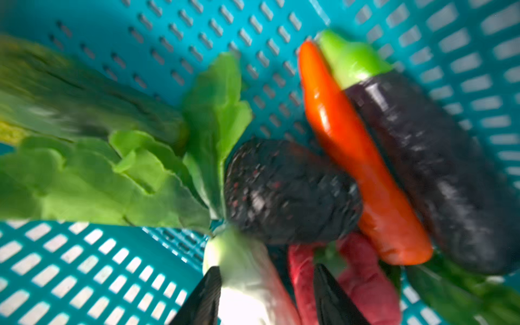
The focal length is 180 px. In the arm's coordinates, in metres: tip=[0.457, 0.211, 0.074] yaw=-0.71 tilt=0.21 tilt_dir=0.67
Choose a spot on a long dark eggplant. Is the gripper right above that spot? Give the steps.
Long dark eggplant: pixel (436, 168)
Going straight down, the gripper lands at: (262, 274)
Error right in the image ≈ 0.083 m
Error up in the image ≈ 0.050 m
Image right, in the arm's axes = (cos(yaw), sin(yaw)) = (cos(-0.71), sin(-0.71)) = (0.758, -0.652)
Image up, in the arm's axes = (-sin(yaw), cos(yaw)) = (0.652, 0.758)
Move = error right × image right + error up × image up = 0.083 × (0.758, -0.652) + 0.050 × (0.652, 0.758) = (0.096, -0.016) m
Goal = tip + move = (0.457, 0.211) + (0.096, -0.016) = (0.553, 0.195) m
Distance to move = √(0.096² + (-0.016)²) = 0.097 m
Lined up (within 0.02 m)? 0.097 ≥ 0.02, so no
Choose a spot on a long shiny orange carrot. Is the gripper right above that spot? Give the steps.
Long shiny orange carrot: pixel (354, 157)
Going straight down, the gripper lands at: (262, 274)
Error right in the image ≈ 0.047 m
Error up in the image ≈ 0.054 m
Image right, in the arm's axes = (cos(yaw), sin(yaw)) = (cos(-0.71), sin(-0.71)) = (0.758, -0.652)
Image up, in the arm's axes = (-sin(yaw), cos(yaw)) = (0.652, 0.758)
Move = error right × image right + error up × image up = 0.047 × (0.758, -0.652) + 0.054 × (0.652, 0.758) = (0.071, 0.010) m
Goal = tip + move = (0.457, 0.211) + (0.071, 0.010) = (0.528, 0.221) m
Distance to move = √(0.071² + 0.010²) = 0.072 m
Lined up (within 0.02 m)? 0.072 ≥ 0.02, so no
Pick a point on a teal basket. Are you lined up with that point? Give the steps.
Teal basket: pixel (168, 42)
Going straight down, the gripper lands at: (262, 274)
Error right in the image ≈ -0.054 m
Error up in the image ≈ 0.114 m
Image right, in the arm's axes = (cos(yaw), sin(yaw)) = (cos(-0.71), sin(-0.71)) = (0.758, -0.652)
Image up, in the arm's axes = (-sin(yaw), cos(yaw)) = (0.652, 0.758)
Move = error right × image right + error up × image up = -0.054 × (0.758, -0.652) + 0.114 × (0.652, 0.758) = (0.033, 0.122) m
Goal = tip + move = (0.457, 0.211) + (0.033, 0.122) = (0.490, 0.333) m
Distance to move = √(0.033² + 0.122²) = 0.126 m
Lined up (within 0.02 m)? 0.126 ≥ 0.02, so no
